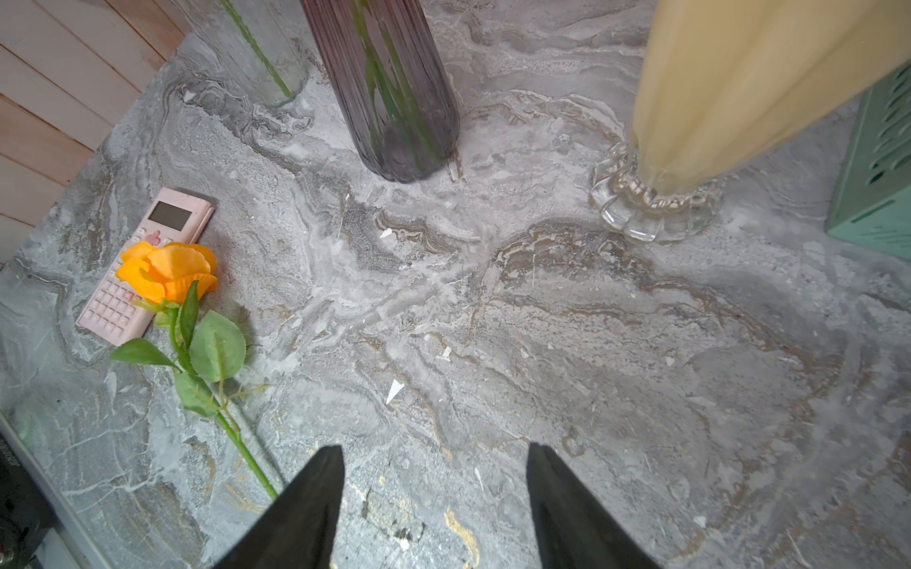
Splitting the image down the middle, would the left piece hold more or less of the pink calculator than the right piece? more
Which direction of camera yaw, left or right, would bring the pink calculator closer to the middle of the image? left
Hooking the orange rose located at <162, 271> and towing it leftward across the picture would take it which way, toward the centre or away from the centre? away from the centre
